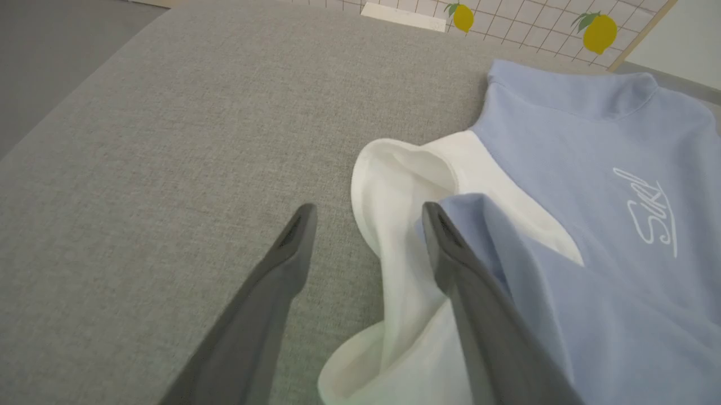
From where the camera stands, is the surface at <645, 216> or the surface at <603, 113> closer?
The surface at <645, 216>
Find the distance between the surface at <640, 45> and the surface at <498, 53>. Give it in cm.
94.9 cm
How far off is the surface at <98, 333> from whoever took this picture? Give it in cm.
12.3 cm
I want to know how far the surface at <640, 45> is from the camera. Give it in cm.
80.0 cm
how far away is the surface at <498, 53> from the camera in this shot
Give it in cm.
27.3 cm
Measure how far the surface at <298, 59> and the surface at <98, 333> are from each other. Give it in cm.
22.3 cm
